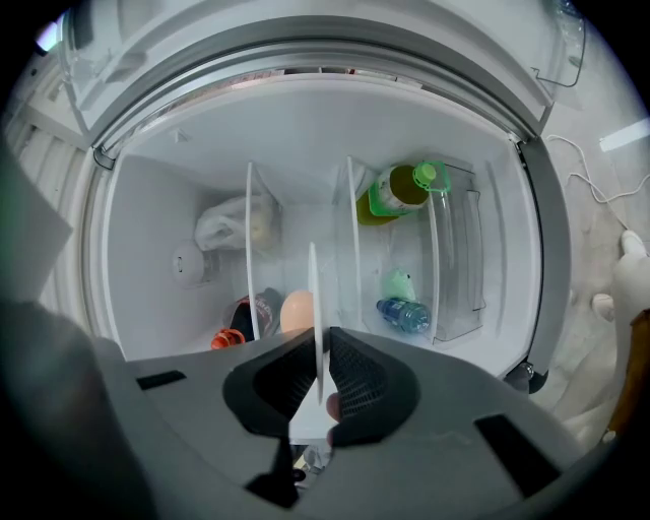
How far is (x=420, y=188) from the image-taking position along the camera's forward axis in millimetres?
249

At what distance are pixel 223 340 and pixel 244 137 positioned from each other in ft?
1.15

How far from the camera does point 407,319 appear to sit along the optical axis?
0.30 m

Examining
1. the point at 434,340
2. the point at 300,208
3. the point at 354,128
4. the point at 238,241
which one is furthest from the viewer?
the point at 300,208

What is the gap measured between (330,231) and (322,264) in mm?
128

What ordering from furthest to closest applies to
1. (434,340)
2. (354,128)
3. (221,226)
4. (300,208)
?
(300,208)
(221,226)
(434,340)
(354,128)

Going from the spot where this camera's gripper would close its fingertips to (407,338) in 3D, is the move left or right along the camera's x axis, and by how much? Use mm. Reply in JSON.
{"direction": "right", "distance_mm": 199}

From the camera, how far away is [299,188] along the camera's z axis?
412 millimetres

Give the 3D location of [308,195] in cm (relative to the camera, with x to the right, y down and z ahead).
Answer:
(-5.6, -19.8, 46.7)

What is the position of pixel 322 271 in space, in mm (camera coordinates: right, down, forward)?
(-13, 51, 558)

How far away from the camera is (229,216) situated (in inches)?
14.10

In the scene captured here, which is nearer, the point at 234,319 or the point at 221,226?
the point at 234,319

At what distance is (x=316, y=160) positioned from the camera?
0.29 meters

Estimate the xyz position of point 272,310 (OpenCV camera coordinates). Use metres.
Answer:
(-0.148, 0.146, 0.402)

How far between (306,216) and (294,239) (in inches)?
3.73

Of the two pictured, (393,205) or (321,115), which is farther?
(393,205)

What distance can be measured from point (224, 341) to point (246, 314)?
0.08 metres

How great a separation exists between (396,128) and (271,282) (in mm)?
563

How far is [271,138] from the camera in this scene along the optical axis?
0.701 feet

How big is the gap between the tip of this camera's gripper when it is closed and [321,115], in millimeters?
270

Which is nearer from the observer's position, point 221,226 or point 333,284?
point 221,226

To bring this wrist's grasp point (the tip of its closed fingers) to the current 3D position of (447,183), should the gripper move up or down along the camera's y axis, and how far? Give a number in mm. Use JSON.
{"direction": "up", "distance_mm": 191}

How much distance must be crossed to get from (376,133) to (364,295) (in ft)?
1.60

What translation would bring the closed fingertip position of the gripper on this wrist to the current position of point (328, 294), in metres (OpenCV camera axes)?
(0.017, 0.081, 0.451)

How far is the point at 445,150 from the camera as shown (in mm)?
222

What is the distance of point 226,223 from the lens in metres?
0.36

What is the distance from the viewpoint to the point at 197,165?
0.769ft
